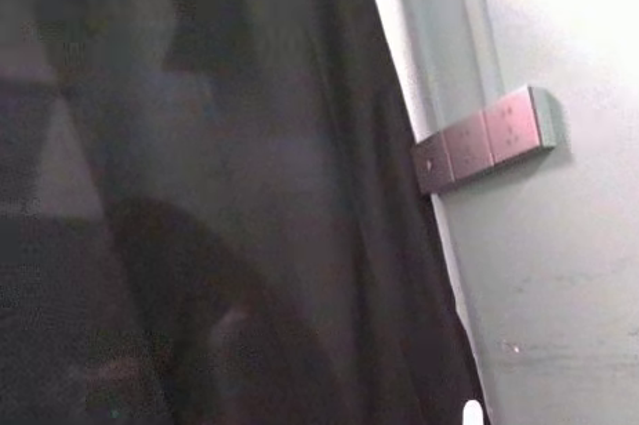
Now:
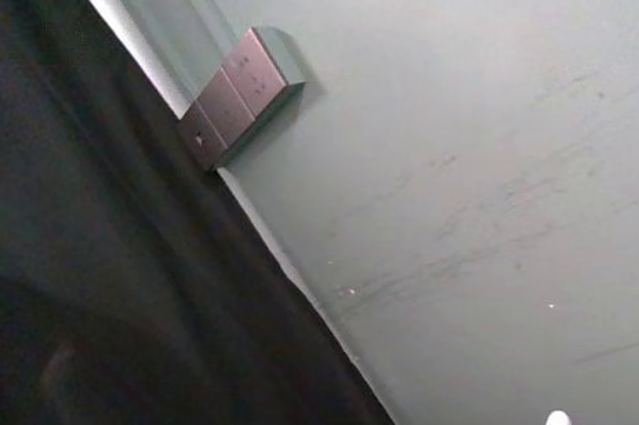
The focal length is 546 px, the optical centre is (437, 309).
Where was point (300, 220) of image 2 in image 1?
[491, 266]
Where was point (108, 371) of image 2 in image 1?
[275, 344]
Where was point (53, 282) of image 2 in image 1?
[262, 249]
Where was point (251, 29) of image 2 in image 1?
[527, 87]
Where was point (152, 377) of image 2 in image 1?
[308, 362]
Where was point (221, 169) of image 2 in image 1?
[435, 195]
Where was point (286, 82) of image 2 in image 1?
[540, 141]
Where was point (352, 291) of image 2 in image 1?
[516, 349]
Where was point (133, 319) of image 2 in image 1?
[312, 304]
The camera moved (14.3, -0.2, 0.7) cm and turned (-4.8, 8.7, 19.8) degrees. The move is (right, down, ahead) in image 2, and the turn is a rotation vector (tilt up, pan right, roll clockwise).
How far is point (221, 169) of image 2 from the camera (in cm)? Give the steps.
Match in image 1: (435, 195)
Lens distortion: small
With the camera's turn undone = (435, 195) rotated by (4.8, -8.7, -19.8) degrees = (304, 167)
Parallax in x = 304 − 221 = 83 px
Pixels from centre = 304 − 437 = -133 px
Depth = (focal length × move right − pixels from centre × move ahead) / parallax = (546 × 14.3 − (-133) × 0.7) / 83 = (7807.8 − (-93.1)) / 83 = 7900.9 / 83 = 95.2 cm
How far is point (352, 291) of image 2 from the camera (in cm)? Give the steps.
Match in image 1: (516, 349)
Lens distortion: small
With the camera's turn undone = (516, 349) rotated by (4.8, -8.7, -19.8) degrees = (435, 289)
Parallax in x = 435 − 352 = 83 px
Pixels from centre = 435 − 437 = -2 px
Depth = (focal length × move right − pixels from centre × move ahead) / parallax = (546 × 14.3 − (-2) × 0.7) / 83 = (7807.8 − (-1.4)) / 83 = 7809.2 / 83 = 94.1 cm
